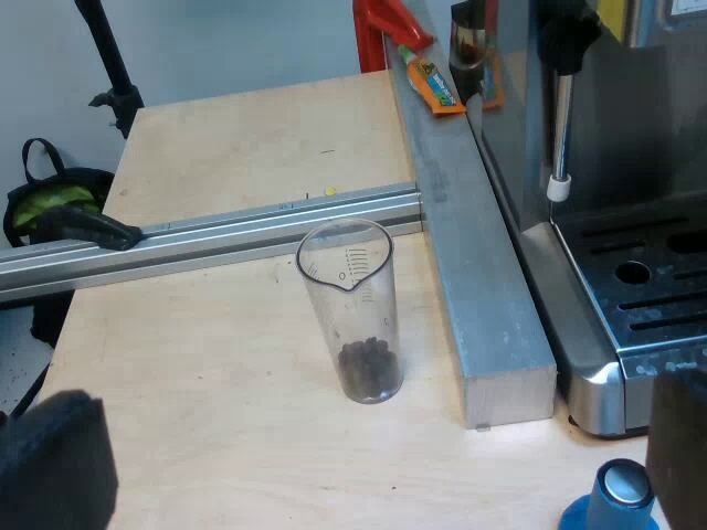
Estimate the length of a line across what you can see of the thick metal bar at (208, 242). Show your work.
Real span ~ 3.7 cm
Edge pixels: (204, 218), (212, 265)
Apparent span = sqrt((212 - 204)**2 + (265 - 218)**2) = 48 px
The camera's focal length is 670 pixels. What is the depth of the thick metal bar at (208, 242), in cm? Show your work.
Distance = focal length * real span / apparent span = 670 * 3.7 / 48 = 51.6 cm
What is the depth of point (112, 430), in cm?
43.2
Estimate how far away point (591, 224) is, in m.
0.42
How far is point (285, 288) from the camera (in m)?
0.50
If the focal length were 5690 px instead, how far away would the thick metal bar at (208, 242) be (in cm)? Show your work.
Distance = focal length * real span / apparent span = 5690 * 3.7 / 48 = 438.6 cm
